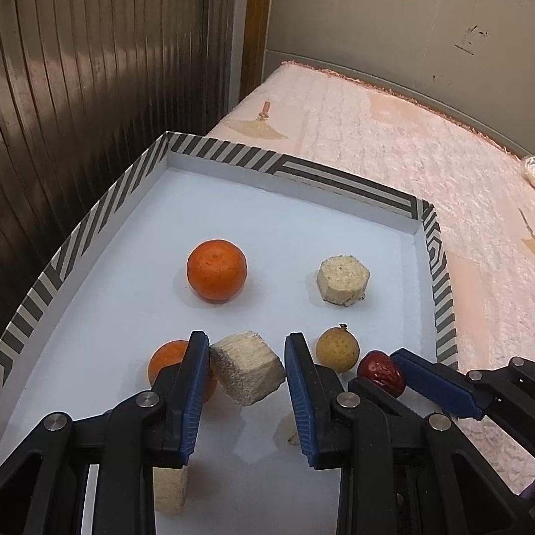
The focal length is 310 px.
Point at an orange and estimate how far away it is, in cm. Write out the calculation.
Position in the image: (217, 264)
Opposite edges: (195, 248), (238, 291)
Size in the image = √((238 - 195)² + (291 - 248)²) = 61 px
Physical size ≈ 3.3 cm
Depth = focal length × physical size / size in the image = 310 × 3.3 / 61 = 16.8 cm
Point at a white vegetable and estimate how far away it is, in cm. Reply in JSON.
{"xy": [248, 368], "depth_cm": 11.0}
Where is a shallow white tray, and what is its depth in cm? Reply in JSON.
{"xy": [256, 508], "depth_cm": 11.2}
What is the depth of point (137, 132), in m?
0.393
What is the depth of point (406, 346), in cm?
17.0
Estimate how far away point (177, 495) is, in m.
0.099
